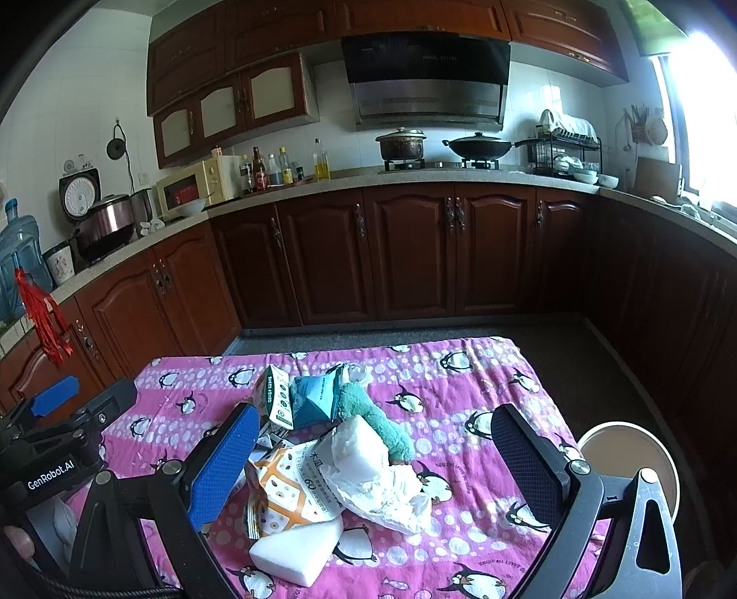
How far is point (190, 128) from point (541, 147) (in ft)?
7.211

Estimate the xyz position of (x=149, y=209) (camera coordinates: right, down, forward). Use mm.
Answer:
(-1036, -553, 952)

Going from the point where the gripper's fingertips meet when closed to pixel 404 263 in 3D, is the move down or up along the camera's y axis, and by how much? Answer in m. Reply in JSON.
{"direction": "up", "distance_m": 0.335}

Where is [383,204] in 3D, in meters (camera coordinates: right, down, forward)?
(0.057, -0.536, 1.164)

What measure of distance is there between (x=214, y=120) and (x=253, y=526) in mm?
1880

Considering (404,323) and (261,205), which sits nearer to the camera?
(261,205)

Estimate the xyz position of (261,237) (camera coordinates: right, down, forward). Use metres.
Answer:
(-0.531, -0.436, 1.269)

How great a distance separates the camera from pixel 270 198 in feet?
3.815

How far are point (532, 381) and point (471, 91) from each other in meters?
1.669

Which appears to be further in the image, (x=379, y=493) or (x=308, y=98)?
(x=308, y=98)

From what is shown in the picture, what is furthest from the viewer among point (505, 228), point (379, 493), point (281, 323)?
point (281, 323)

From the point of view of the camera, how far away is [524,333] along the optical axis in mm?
1368

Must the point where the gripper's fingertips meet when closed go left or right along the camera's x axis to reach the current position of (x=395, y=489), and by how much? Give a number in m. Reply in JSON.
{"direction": "right", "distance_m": 0.024}

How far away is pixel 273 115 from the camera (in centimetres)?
116.9

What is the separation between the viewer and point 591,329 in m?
1.246

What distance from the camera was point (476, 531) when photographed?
0.220 metres

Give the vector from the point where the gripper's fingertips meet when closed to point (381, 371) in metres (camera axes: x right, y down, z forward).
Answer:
(0.017, 0.036, 0.338)

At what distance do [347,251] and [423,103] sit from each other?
3.422 ft

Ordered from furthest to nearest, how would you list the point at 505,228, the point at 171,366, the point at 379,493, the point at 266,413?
the point at 505,228 → the point at 171,366 → the point at 266,413 → the point at 379,493

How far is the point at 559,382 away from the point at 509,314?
485 millimetres

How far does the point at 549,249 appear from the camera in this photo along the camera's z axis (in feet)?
3.896

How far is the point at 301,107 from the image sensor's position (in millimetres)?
1147

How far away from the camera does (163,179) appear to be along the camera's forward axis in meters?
1.224

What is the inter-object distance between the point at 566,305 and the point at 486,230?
2.245 feet

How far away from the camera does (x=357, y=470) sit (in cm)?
23.7

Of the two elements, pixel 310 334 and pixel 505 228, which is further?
pixel 310 334

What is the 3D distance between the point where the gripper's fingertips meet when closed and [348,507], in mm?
177
